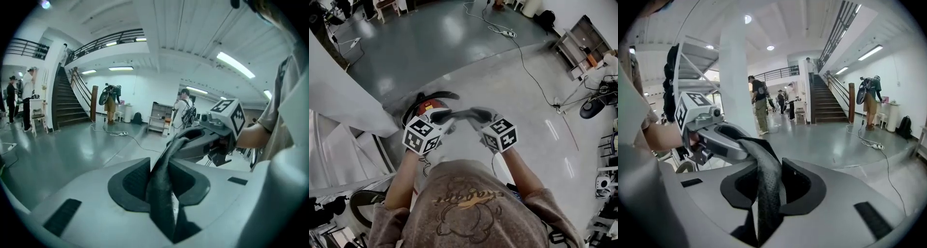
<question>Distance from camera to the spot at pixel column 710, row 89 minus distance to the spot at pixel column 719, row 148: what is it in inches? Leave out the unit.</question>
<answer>30</answer>
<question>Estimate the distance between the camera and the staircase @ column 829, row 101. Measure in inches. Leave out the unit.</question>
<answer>106</answer>
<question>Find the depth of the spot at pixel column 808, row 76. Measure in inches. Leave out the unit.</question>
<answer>77</answer>
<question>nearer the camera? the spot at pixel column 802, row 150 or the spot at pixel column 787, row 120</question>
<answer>spot at pixel column 802, row 150</answer>
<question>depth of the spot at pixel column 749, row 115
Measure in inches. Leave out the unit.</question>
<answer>34</answer>
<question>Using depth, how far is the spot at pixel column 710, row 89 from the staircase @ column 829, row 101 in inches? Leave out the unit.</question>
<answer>151</answer>
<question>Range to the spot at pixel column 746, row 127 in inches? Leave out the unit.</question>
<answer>32</answer>
